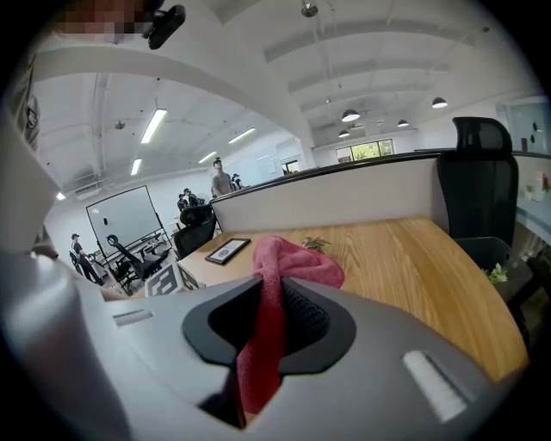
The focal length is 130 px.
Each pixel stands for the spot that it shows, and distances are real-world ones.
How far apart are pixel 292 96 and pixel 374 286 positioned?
501.7 cm

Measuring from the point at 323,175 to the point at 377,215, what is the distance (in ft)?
0.990

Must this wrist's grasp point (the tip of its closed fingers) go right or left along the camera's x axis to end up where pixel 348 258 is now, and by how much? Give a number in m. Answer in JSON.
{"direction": "right", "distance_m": 0.228}

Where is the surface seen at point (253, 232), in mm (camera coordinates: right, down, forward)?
(-129, 106, 786)

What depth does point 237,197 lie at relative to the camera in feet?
2.588

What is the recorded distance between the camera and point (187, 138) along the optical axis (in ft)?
12.598

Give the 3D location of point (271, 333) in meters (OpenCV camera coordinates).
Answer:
(-0.002, 0.088, 0.077)

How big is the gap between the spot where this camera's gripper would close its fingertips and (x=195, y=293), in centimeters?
5.8

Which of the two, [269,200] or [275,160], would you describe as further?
[275,160]

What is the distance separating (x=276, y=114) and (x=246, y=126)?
3.233 metres

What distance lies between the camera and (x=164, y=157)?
4.141 m

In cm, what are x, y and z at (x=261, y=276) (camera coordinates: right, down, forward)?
(-1.1, 5.0, 10.1)

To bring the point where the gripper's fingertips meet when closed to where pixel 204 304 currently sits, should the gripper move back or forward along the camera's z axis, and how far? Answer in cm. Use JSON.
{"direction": "back", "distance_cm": 4.8}

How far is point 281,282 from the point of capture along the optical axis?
0.099 m

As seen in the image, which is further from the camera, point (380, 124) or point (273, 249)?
point (380, 124)

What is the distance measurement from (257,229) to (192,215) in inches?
20.02

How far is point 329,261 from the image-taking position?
0.124 m

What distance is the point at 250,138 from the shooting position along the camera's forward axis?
5.234 meters

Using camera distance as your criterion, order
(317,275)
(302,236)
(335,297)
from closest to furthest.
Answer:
(335,297) < (317,275) < (302,236)

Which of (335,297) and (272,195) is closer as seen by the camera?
(335,297)

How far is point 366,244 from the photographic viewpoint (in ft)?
1.244

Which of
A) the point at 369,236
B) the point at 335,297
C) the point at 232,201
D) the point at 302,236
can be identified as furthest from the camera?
the point at 232,201

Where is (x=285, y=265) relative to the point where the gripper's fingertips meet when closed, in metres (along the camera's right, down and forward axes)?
(0.017, -0.007, 0.007)

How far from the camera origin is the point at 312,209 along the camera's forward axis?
606 millimetres

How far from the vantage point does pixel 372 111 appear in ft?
12.994

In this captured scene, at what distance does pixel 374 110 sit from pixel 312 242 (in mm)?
7233

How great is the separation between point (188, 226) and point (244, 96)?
1.680 meters
